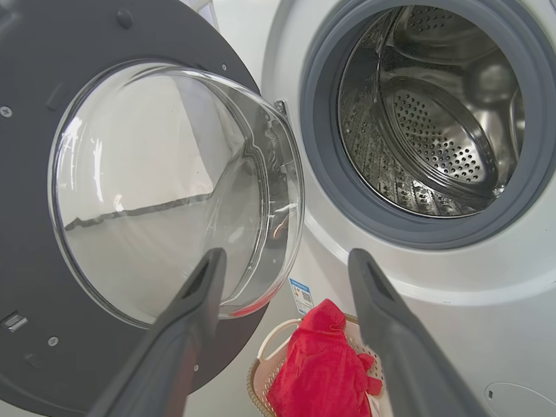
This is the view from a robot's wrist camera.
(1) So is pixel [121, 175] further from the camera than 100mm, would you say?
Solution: Yep.
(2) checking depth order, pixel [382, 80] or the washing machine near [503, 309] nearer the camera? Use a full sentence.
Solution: Looking at pixel [382, 80] and the washing machine near [503, 309], the camera sits closer to the washing machine near [503, 309].
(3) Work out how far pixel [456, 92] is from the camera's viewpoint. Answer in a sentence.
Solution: The distance between the camera and pixel [456, 92] comes out to 593mm.
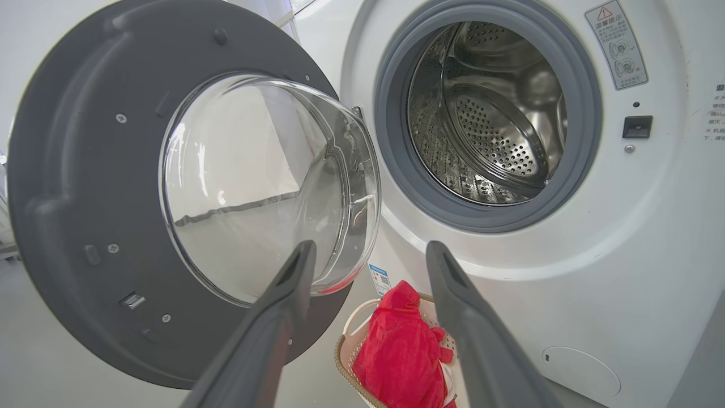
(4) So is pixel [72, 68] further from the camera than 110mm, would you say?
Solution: Yep.
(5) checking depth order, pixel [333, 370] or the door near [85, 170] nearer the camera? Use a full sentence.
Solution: Looking at pixel [333, 370] and the door near [85, 170], the camera sits closer to the door near [85, 170].
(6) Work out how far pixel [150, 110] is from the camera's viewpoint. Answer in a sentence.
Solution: The distance between the camera and pixel [150, 110] comes out to 228mm.
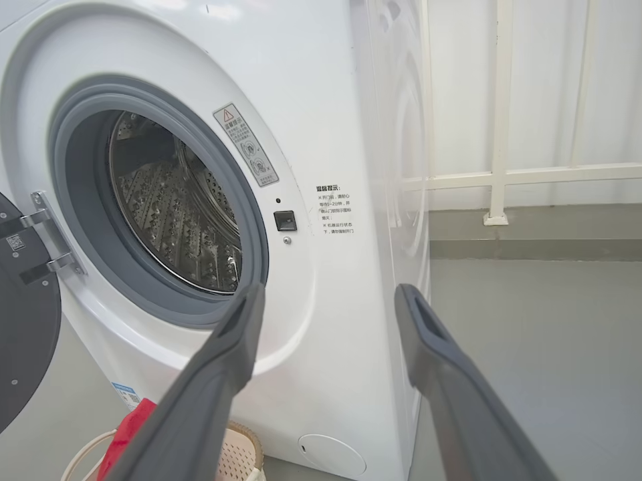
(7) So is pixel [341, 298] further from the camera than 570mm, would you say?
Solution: Nope.
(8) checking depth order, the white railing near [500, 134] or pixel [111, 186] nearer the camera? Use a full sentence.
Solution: Looking at the white railing near [500, 134] and pixel [111, 186], the camera sits closer to pixel [111, 186].
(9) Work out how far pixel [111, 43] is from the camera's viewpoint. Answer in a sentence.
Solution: The distance between the camera and pixel [111, 43] comes out to 304mm.
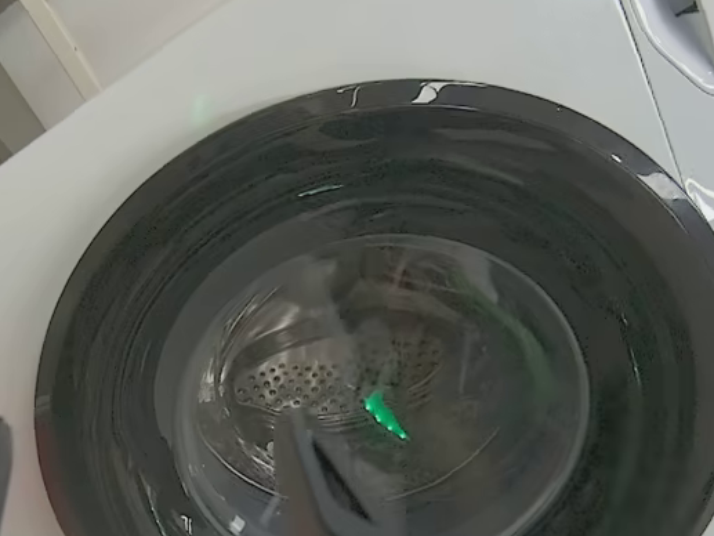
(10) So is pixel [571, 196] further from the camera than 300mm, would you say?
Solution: Yep.
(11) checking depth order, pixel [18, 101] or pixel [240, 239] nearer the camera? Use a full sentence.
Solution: Looking at pixel [18, 101] and pixel [240, 239], the camera sits closer to pixel [240, 239].
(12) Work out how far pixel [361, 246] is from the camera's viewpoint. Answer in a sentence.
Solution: The distance between the camera and pixel [361, 246] comes out to 449mm.
